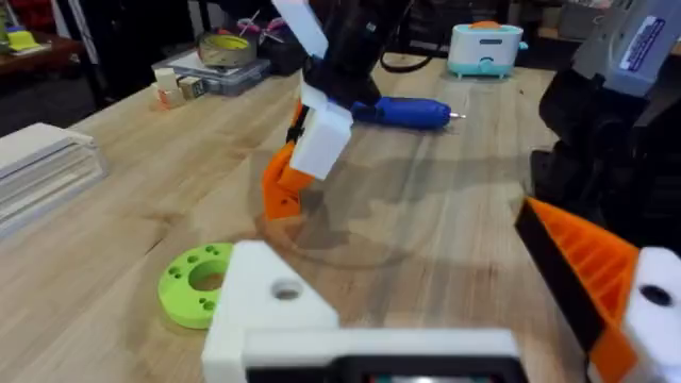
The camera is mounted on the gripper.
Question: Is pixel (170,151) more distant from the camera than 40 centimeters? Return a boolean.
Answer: True

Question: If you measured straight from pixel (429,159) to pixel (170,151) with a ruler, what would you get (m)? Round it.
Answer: 0.37 meters.

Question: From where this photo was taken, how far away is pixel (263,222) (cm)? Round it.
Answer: 44 centimeters.

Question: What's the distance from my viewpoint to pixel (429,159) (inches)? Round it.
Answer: 22 inches.

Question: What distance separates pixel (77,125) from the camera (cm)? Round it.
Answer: 63 centimeters.

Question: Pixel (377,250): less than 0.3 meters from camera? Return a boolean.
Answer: False

